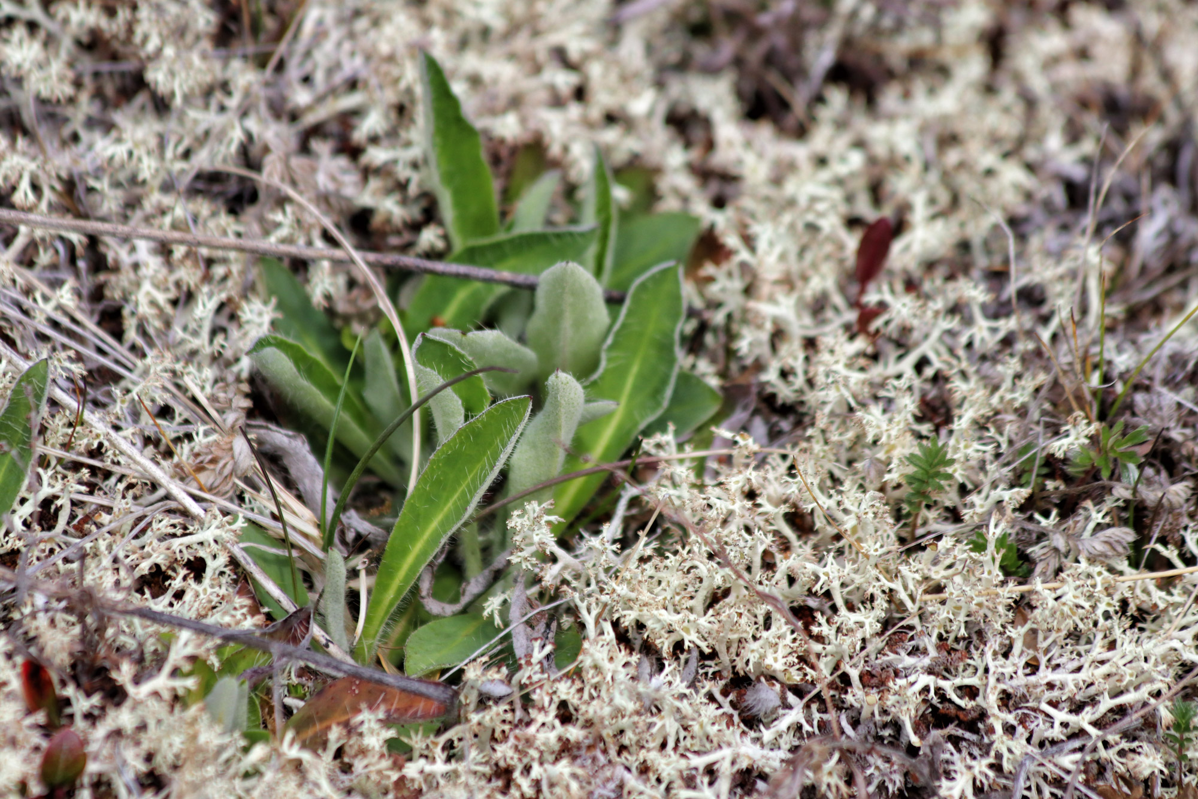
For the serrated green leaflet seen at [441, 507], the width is 0.3 in.
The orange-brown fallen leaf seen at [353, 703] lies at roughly 5.1 in from the camera.
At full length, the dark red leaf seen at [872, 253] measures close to 0.6 in.
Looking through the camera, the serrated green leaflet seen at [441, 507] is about 5.6 in away.
